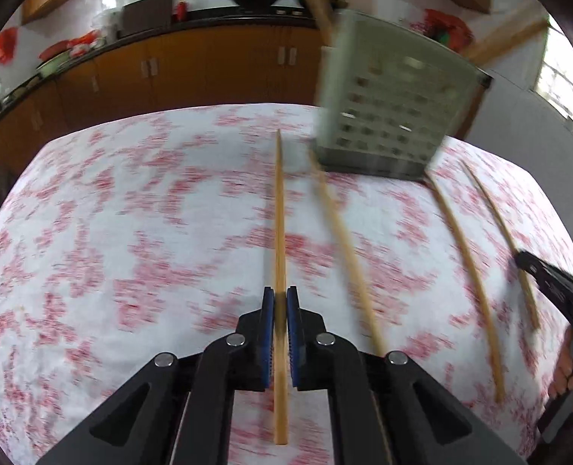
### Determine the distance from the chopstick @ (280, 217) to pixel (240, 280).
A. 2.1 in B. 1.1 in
A

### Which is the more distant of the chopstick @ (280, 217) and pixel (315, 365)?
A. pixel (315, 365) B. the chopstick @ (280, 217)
B

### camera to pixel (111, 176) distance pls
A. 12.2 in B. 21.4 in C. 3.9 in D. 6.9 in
D

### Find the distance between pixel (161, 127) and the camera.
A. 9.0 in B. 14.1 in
A

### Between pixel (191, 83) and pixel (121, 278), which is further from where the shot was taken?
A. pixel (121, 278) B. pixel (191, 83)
B

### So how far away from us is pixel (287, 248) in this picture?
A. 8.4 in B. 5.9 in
B

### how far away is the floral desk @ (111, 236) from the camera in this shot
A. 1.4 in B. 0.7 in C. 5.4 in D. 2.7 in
C

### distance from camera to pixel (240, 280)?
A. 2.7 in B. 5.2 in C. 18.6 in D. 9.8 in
B

